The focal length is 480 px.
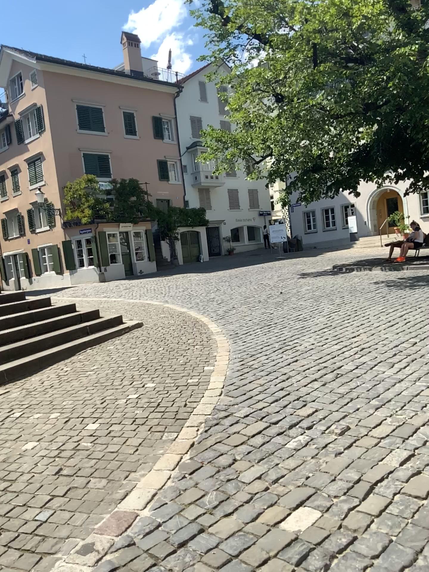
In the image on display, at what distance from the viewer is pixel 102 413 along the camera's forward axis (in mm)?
4055

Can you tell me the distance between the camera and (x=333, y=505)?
7.62ft

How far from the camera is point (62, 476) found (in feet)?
9.69

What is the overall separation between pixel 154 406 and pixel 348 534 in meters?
2.23

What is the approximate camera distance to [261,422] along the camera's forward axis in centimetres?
346

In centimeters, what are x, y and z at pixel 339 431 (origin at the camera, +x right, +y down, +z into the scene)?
(82, 97, 314)

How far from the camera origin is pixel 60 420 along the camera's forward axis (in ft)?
13.0

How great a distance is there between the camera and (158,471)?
289 cm

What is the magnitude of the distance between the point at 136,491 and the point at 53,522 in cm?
45

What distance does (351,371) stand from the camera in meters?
4.18

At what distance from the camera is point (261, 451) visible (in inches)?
119

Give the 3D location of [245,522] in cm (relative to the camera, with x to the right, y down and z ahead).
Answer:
(15, 114, 228)

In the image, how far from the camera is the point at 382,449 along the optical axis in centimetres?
281

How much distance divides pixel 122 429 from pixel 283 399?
1.28 metres

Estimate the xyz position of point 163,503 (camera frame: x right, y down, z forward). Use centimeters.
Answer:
(-28, 117, 255)
